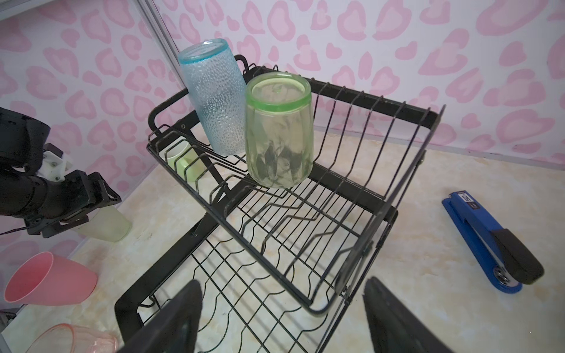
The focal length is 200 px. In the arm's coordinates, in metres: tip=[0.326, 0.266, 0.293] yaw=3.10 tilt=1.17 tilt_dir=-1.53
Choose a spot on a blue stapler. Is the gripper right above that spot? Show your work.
Blue stapler: at (489, 241)
Where the gripper would land: (315, 332)
Gap right in the image ≈ 0.277 m
Gap up in the image ≈ 0.098 m
Image right, in the arm's axes = (cos(yaw), sin(yaw)) = (cos(3.10), sin(3.10)) = (-0.999, 0.042)
Image up, in the arm's axes = (-sin(yaw), cos(yaw)) = (-0.042, -0.999)
Move = gap right × image right + gap up × image up = 0.277 × (-0.999, 0.042) + 0.098 × (-0.042, -0.999) = (-0.281, -0.086) m
Goal = tip + move = (0.326, 0.266) + (-0.281, -0.086) = (0.045, 0.180) m
Distance to move = √((-0.281)² + (-0.086)²) = 0.294 m
Lined up (within 0.02 m)? 0.294 ≥ 0.02, so no
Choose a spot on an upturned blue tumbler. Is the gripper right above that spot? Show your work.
Upturned blue tumbler: at (214, 100)
Where the gripper would land: (315, 332)
Gap right in the image ≈ -0.076 m
Gap up in the image ≈ 0.189 m
Image right, in the arm's axes = (cos(yaw), sin(yaw)) = (cos(3.10), sin(3.10)) = (-0.999, 0.042)
Image up, in the arm's axes = (-sin(yaw), cos(yaw)) = (-0.042, -0.999)
Move = gap right × image right + gap up × image up = -0.076 × (-0.999, 0.042) + 0.189 × (-0.042, -0.999) = (0.068, -0.192) m
Goal = tip + move = (0.326, 0.266) + (0.068, -0.192) = (0.394, 0.074) m
Distance to move = √(0.068² + (-0.192)²) = 0.204 m
Lined up (within 0.02 m)? 0.204 ≥ 0.02, so no
